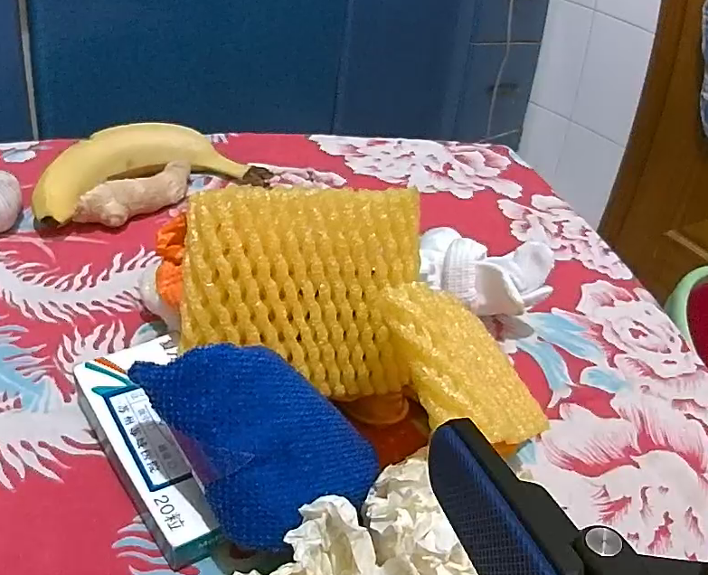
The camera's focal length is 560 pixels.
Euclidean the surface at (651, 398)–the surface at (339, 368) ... 194 mm
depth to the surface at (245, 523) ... 150 mm
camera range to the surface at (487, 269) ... 277 mm
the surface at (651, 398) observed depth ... 278 mm
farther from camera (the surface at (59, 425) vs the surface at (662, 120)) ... The surface at (662, 120)
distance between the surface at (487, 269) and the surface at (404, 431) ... 93 mm
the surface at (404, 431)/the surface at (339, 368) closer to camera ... The surface at (339, 368)
